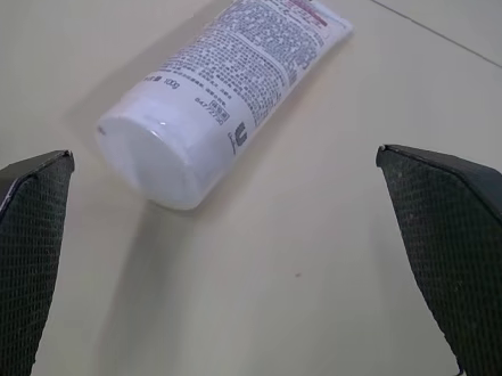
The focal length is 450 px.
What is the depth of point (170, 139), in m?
0.127
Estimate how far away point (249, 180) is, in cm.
17.1
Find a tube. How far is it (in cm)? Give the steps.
Pixel: (219, 87)
Endpoints: (180, 51), (263, 124)
Apparent size = sqrt((263 - 180)**2 + (124 - 51)**2) = 111 px
True size ~ 3.9 cm
Distance = focal length * true size / apparent size = 450 * 3.9 / 111 = 15.8 cm
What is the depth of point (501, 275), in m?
0.064
